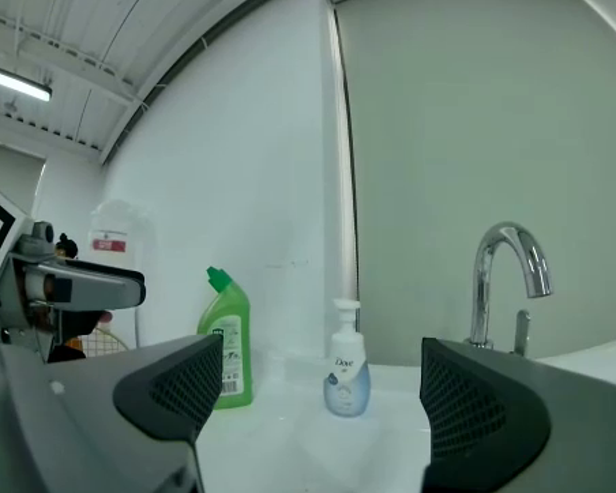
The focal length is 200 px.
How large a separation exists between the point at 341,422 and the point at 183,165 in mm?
995

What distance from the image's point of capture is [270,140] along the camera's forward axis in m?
0.523

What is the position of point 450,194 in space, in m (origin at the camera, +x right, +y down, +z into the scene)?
(0.338, -0.124, 0.419)

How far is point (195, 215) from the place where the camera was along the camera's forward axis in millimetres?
659

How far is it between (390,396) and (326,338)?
15.7 centimetres

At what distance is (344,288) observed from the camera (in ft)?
1.463

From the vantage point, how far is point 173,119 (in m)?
1.001

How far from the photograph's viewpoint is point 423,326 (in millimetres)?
414

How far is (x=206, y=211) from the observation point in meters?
0.625

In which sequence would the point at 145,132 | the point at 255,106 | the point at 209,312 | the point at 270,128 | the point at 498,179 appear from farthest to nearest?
the point at 145,132
the point at 255,106
the point at 270,128
the point at 498,179
the point at 209,312

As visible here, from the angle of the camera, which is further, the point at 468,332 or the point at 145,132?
the point at 145,132

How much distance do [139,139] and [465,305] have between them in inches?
92.96

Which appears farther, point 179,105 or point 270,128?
point 179,105

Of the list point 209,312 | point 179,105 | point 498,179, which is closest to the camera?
point 209,312

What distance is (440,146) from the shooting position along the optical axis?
438 mm

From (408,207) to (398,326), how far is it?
0.937 ft

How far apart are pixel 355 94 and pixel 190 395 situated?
2.576ft

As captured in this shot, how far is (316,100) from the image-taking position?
46.7 cm

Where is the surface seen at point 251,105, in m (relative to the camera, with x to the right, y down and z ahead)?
(-0.196, -0.475, 0.604)

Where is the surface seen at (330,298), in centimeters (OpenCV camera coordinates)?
(4.5, 10.5, 40.5)

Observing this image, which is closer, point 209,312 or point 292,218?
point 209,312

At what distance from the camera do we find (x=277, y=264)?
456mm

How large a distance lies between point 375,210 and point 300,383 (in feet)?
1.399
